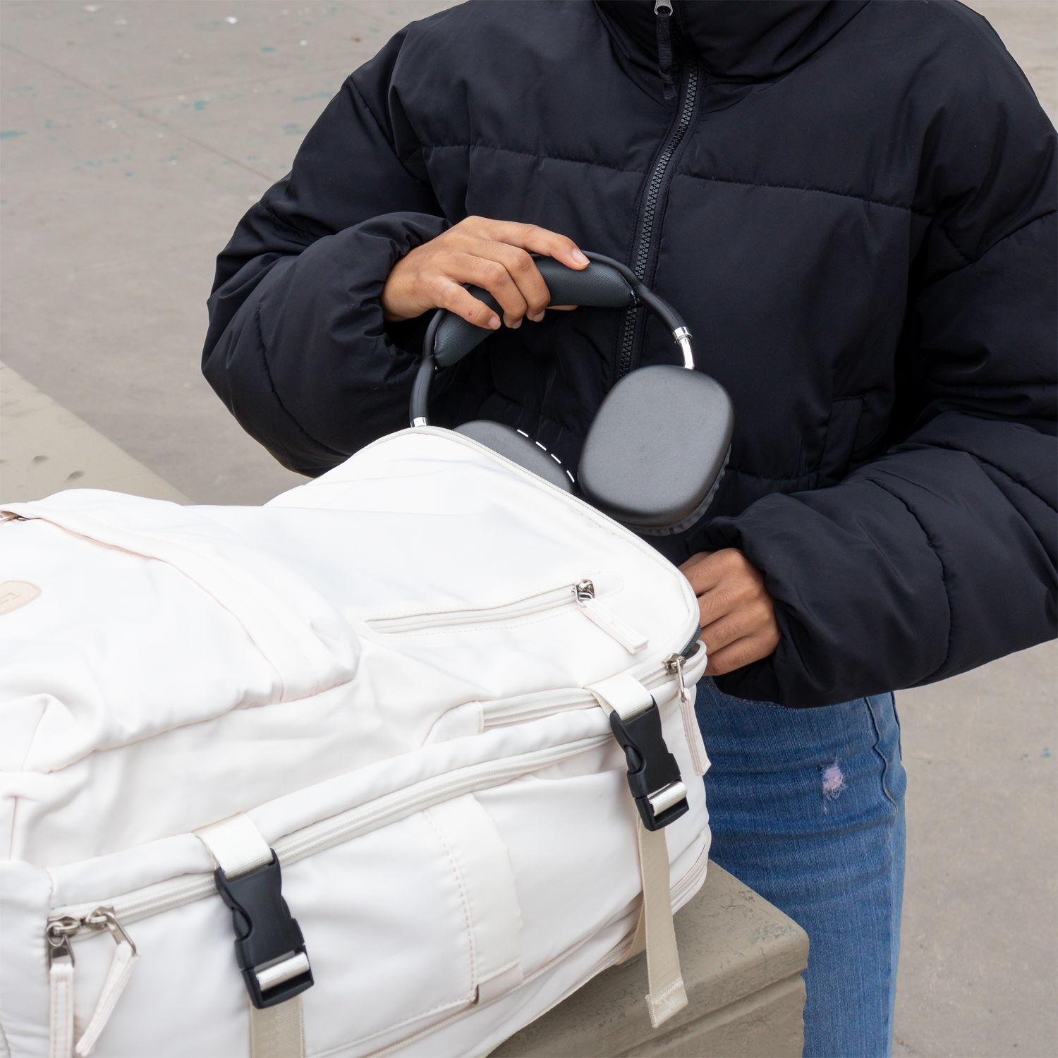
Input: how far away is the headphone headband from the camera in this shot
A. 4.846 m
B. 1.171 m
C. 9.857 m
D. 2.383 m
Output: B
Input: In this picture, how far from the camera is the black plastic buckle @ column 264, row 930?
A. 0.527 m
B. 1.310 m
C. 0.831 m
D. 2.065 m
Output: C
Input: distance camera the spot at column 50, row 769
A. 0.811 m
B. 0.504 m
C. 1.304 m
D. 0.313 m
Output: A
